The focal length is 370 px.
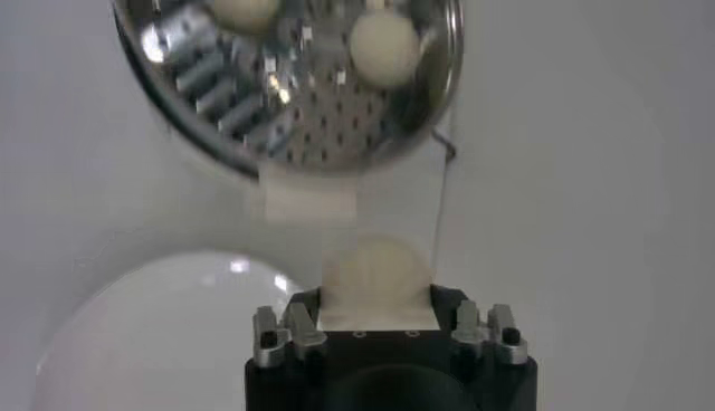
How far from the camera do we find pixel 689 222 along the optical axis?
2.561 feet

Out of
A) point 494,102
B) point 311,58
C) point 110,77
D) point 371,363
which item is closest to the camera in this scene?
point 371,363

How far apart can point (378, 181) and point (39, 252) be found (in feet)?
1.335

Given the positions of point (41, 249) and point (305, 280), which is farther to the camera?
point (305, 280)

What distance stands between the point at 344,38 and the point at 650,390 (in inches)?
37.91

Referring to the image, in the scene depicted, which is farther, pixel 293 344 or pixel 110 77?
pixel 110 77

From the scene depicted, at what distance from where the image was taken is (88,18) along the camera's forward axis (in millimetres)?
400

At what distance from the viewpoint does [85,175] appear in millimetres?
393

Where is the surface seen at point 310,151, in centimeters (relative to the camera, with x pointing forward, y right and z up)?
(35.4, -4.8, 5.8)

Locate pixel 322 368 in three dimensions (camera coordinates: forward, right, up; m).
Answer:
(0.144, -0.015, -0.061)

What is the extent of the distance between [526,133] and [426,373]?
664 mm

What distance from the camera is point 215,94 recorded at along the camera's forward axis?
1.038 feet

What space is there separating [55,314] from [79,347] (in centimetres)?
4.4

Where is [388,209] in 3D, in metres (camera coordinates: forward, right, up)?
(0.557, 0.042, 0.004)

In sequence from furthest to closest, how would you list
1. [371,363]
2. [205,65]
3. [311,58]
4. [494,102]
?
[494,102] → [311,58] → [205,65] → [371,363]

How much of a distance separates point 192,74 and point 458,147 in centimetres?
43.8

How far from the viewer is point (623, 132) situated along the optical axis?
30.83 inches

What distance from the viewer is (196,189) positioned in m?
0.440

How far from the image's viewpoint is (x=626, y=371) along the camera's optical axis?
770mm

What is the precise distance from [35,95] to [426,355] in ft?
1.525

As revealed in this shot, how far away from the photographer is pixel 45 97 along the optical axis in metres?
0.381

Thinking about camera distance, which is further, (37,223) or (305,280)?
(305,280)

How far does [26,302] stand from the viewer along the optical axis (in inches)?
14.43
